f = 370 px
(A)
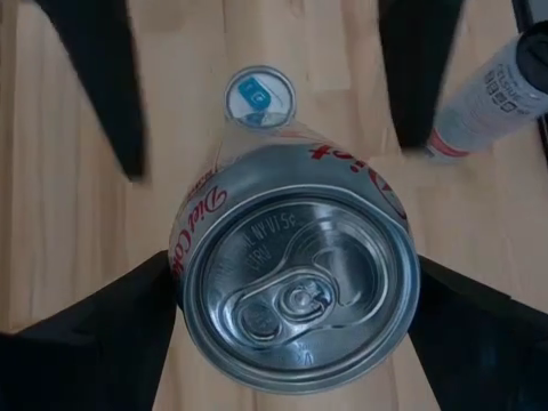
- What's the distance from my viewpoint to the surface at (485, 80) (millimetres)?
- 279 mm
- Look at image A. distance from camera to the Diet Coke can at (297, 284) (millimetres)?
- 82 mm
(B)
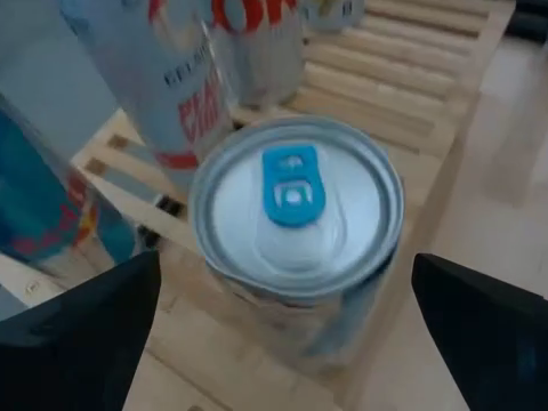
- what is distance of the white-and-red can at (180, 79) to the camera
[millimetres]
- 177 mm
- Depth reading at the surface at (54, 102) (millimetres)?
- 1885 mm
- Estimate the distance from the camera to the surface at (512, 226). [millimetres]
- 388 mm
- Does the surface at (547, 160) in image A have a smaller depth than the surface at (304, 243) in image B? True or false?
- false
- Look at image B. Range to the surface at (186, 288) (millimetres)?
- 214 mm
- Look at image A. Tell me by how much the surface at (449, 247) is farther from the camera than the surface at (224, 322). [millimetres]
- 301 mm
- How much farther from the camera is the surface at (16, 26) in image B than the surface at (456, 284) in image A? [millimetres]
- 2216 mm
